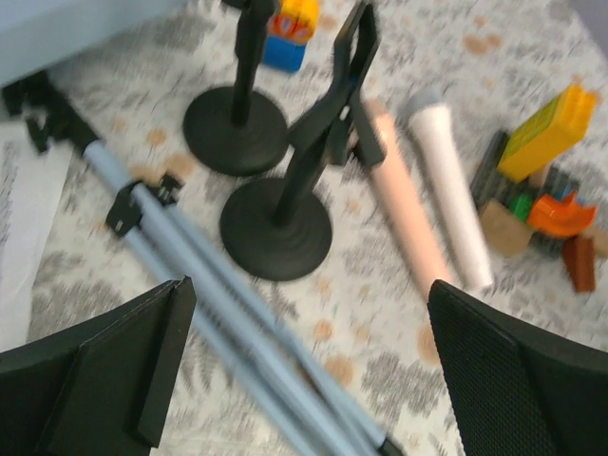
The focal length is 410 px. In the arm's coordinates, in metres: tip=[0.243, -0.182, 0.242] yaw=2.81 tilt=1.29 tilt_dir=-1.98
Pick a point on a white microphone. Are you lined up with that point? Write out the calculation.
White microphone: pixel (427, 108)
Where the gripper would land if lowered straight down: (242, 353)
Offset right in the picture ≈ 0.181 m
Offset up in the picture ≈ 0.264 m
Picture right, in the arm's axes = (cos(yaw), sin(yaw)) = (cos(2.81), sin(2.81)) = (-0.946, 0.326)
Picture up, in the arm's axes = (-sin(yaw), cos(yaw)) = (-0.326, -0.946)
Move = offset right × picture right + offset up × picture up = 0.181 × (-0.946, 0.326) + 0.264 × (-0.326, -0.946) = (-0.257, -0.191) m
Goal = tip + move = (0.243, -0.182) + (-0.257, -0.191) = (-0.014, -0.373) m
Distance to move = √((-0.257)² + (-0.191)²) = 0.320 m
Lined up (within 0.02 m)? 0.320 ≥ 0.02, so no
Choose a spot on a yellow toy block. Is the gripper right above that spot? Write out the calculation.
Yellow toy block: pixel (550, 132)
Where the gripper would land if lowered straight down: (242, 353)
Offset right in the picture ≈ 0.293 m
Offset up in the picture ≈ 0.222 m
Picture right, in the arm's axes = (cos(yaw), sin(yaw)) = (cos(2.81), sin(2.81)) = (-0.946, 0.326)
Picture up, in the arm's axes = (-sin(yaw), cos(yaw)) = (-0.326, -0.946)
Move = offset right × picture right + offset up × picture up = 0.293 × (-0.946, 0.326) + 0.222 × (-0.326, -0.946) = (-0.350, -0.114) m
Goal = tip + move = (0.243, -0.182) + (-0.350, -0.114) = (-0.107, -0.296) m
Distance to move = √((-0.350)² + (-0.114)²) = 0.368 m
Lined up (within 0.02 m)? 0.368 ≥ 0.02, so no
